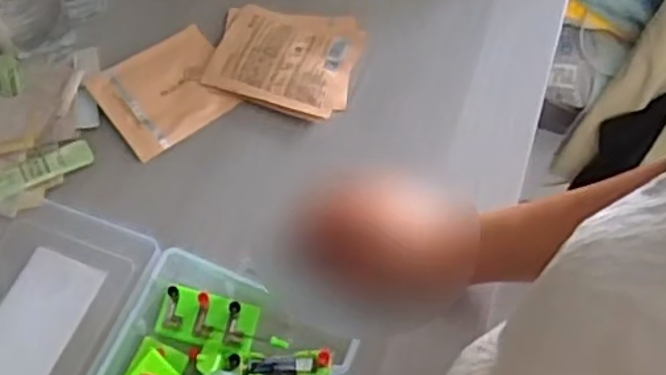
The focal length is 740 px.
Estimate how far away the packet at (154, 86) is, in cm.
70.4
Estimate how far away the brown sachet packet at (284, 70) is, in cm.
71.2
